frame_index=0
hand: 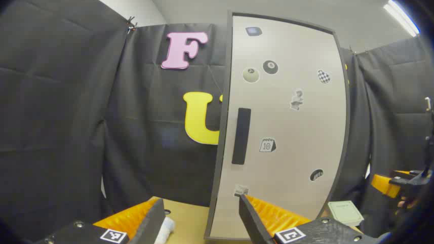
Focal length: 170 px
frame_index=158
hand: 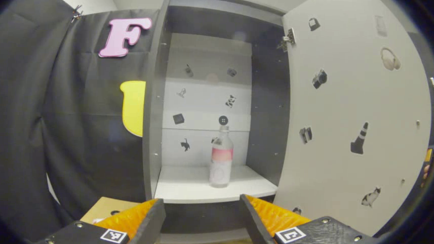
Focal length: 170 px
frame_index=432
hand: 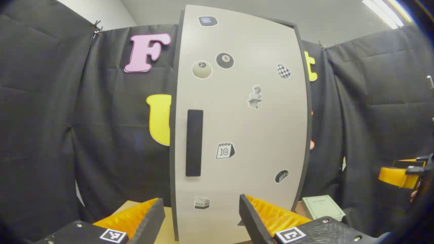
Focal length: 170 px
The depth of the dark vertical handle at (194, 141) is 35.9 cm.
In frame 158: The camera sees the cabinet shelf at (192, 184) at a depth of 47.0 cm.
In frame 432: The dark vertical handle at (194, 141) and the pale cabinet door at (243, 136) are 11.8 cm apart.
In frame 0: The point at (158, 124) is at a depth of 89.1 cm.
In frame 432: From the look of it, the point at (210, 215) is 38.7 cm from the camera.
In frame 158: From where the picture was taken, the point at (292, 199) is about 35.0 cm away.
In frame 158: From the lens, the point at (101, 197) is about 67.1 cm away.
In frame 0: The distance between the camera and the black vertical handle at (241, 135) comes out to 36.1 cm.
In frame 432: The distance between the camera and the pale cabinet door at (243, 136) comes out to 38.6 cm.
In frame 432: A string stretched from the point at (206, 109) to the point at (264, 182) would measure 26.7 cm.
